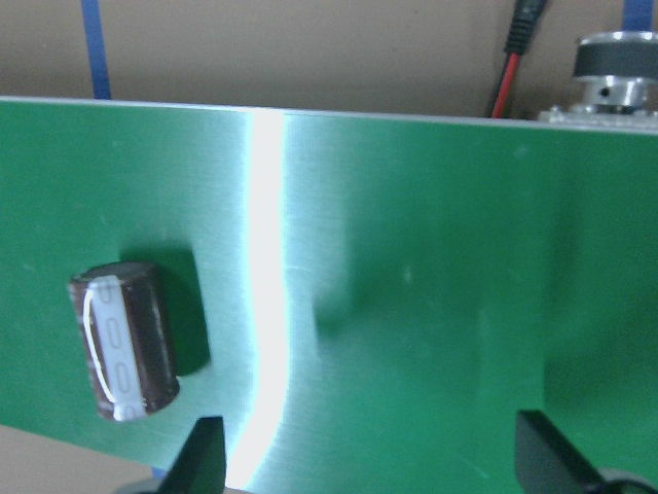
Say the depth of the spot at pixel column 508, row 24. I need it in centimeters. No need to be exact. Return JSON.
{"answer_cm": 19}

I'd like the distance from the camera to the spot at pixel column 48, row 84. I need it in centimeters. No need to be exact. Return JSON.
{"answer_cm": 25}

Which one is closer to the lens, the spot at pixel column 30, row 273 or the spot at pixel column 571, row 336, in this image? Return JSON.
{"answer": "spot at pixel column 571, row 336"}

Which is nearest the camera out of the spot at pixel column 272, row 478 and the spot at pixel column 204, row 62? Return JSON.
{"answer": "spot at pixel column 272, row 478"}

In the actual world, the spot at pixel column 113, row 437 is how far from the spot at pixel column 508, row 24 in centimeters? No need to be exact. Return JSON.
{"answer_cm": 24}

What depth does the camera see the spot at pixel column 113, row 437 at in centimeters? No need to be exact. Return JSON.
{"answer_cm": 21}

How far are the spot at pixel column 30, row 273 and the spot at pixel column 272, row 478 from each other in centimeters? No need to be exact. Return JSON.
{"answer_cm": 13}

